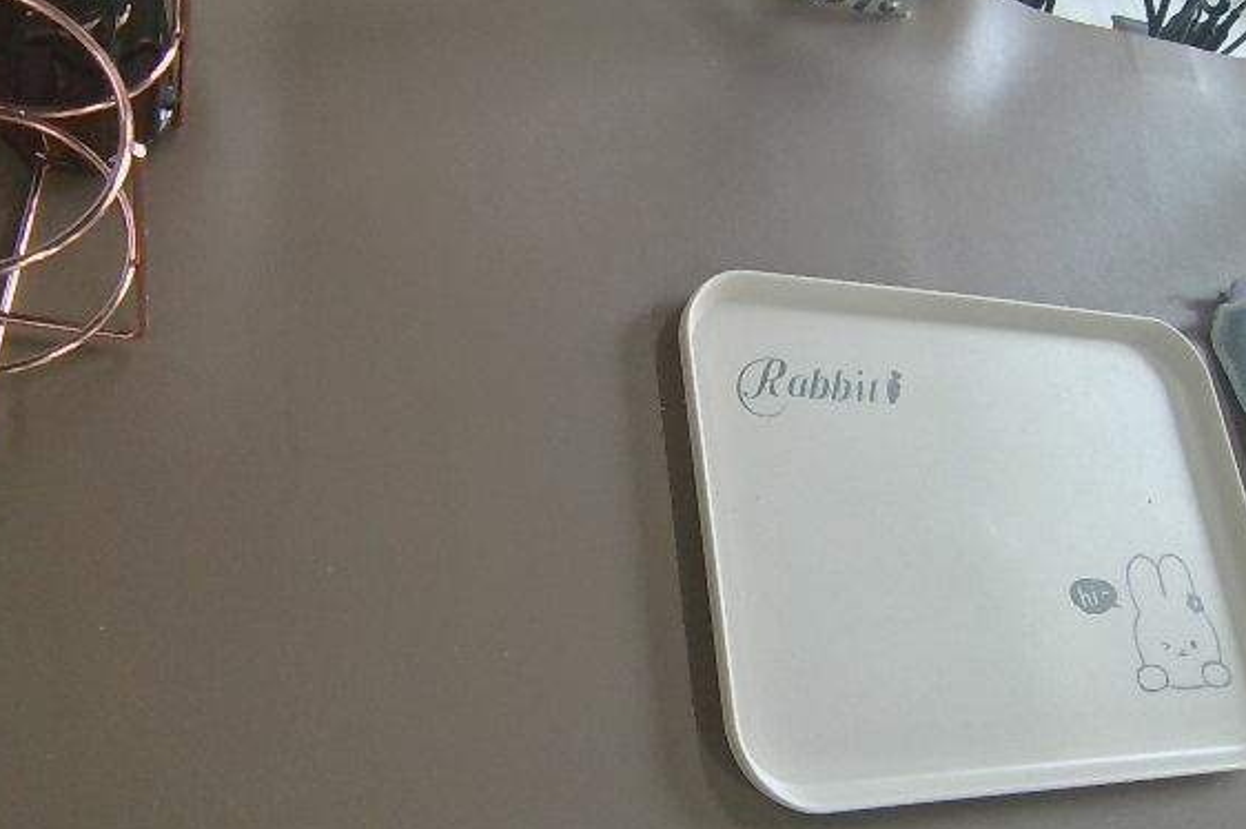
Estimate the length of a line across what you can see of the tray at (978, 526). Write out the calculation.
Real size ≈ 22.2 cm
Opposite edges: (952, 296), (1004, 792)
Size in the image = sqrt((1004 - 952)^2 + (792 - 296)^2) = 499 px
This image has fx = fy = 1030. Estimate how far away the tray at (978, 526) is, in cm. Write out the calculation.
Distance = focal length * real size / size in the image = 1030 * 22.2 / 499 = 45.8 cm
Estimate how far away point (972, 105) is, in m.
0.555
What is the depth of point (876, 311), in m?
0.477
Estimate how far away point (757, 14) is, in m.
0.519
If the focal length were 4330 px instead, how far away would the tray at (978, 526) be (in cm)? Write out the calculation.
Distance = focal length * real size / size in the image = 4330 * 22.2 / 499 = 192.6 cm
